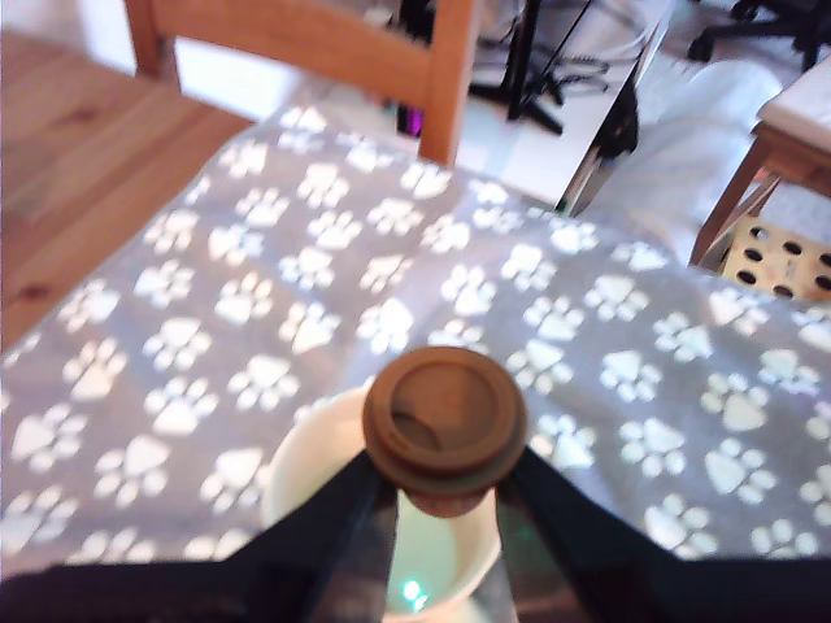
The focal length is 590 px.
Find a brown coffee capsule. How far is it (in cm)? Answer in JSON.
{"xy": [446, 415], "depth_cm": 9.9}
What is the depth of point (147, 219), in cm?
37.4
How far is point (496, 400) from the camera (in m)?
0.099
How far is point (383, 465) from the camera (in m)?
0.097
